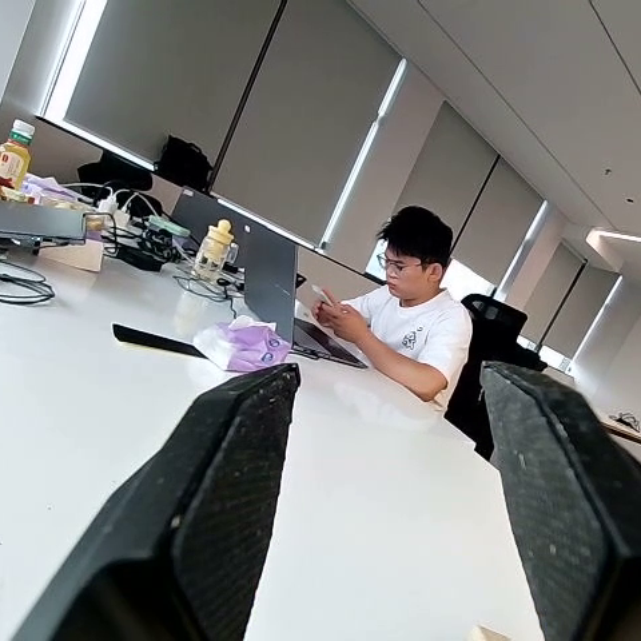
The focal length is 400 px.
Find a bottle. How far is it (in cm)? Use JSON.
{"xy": [14, 154], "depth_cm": 91.7}
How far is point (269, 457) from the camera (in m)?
0.083
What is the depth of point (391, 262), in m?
1.205
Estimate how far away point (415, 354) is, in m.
1.219
